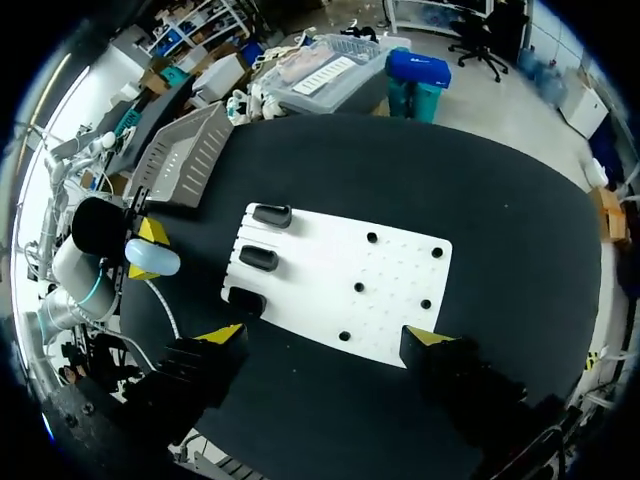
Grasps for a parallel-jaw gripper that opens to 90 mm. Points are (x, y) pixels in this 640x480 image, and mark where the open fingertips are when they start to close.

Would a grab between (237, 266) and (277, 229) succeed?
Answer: No

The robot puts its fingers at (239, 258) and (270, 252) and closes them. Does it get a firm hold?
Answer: No

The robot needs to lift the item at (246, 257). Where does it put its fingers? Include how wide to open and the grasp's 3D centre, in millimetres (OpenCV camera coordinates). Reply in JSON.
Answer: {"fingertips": [[260, 277], [270, 243]], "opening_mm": 48, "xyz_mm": [-80, 12, 277]}

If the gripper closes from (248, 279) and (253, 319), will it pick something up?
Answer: Yes

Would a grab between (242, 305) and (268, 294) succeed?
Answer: No

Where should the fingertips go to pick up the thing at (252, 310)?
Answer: [[250, 316], [258, 283]]

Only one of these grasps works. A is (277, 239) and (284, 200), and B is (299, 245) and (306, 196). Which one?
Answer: A

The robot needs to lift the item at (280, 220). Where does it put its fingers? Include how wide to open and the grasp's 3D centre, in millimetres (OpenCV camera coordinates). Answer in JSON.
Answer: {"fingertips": [[272, 235], [282, 203]], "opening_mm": 48, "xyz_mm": [-65, -44, 286]}

